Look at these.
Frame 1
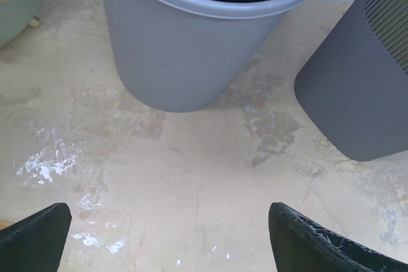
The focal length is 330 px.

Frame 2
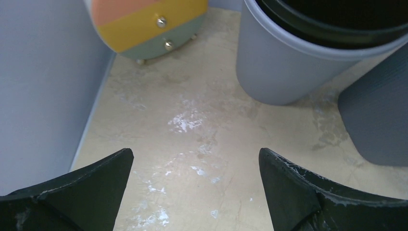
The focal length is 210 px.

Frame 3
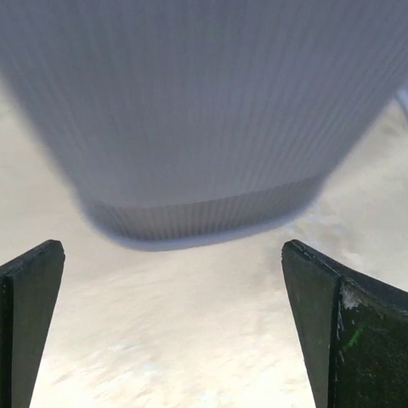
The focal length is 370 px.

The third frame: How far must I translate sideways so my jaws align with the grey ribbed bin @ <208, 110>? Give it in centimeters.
right: 1.6 centimetres
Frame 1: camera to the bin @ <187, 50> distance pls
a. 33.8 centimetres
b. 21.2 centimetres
a.
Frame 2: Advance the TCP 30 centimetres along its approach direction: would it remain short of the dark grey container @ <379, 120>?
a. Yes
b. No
b.
